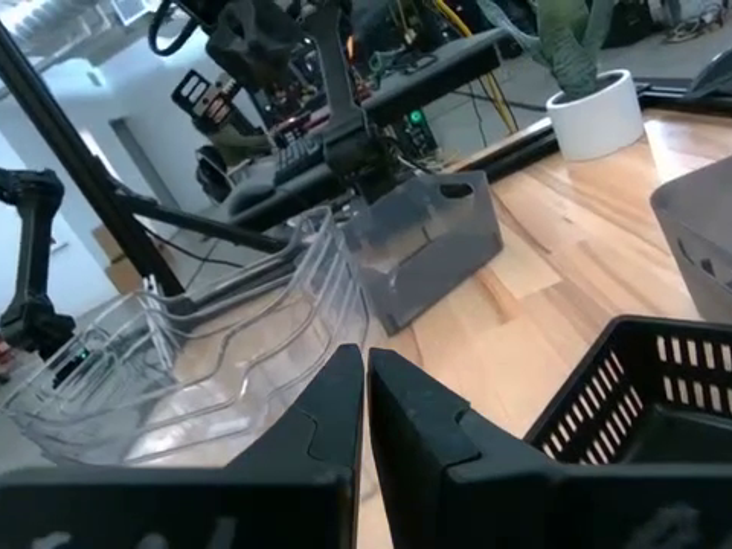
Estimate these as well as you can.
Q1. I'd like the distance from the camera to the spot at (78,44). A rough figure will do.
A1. 349 cm.

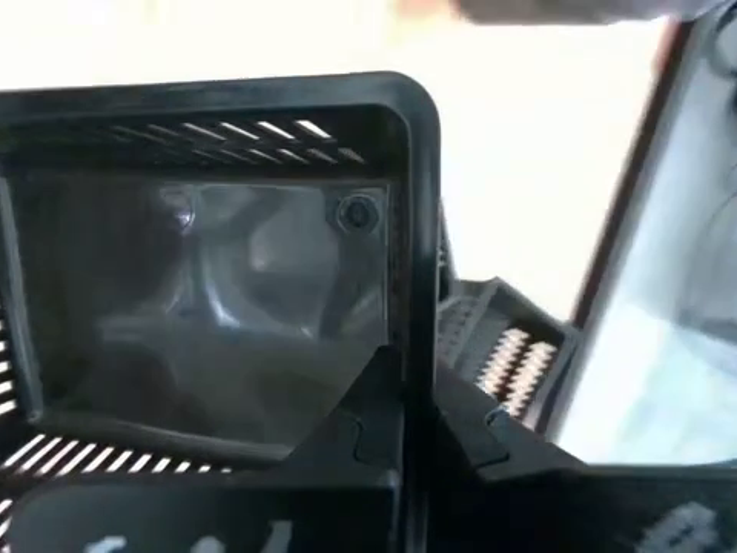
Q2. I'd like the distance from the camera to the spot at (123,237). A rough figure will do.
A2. 19 cm.

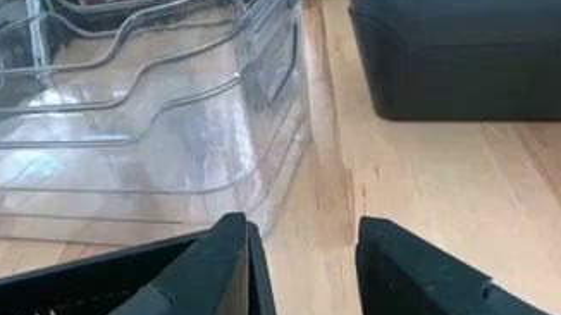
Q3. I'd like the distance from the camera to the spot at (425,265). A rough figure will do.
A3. 8 cm.

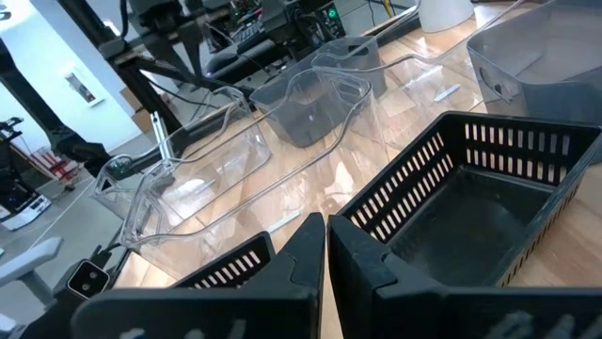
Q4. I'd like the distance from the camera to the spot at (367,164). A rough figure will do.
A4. 36 cm.

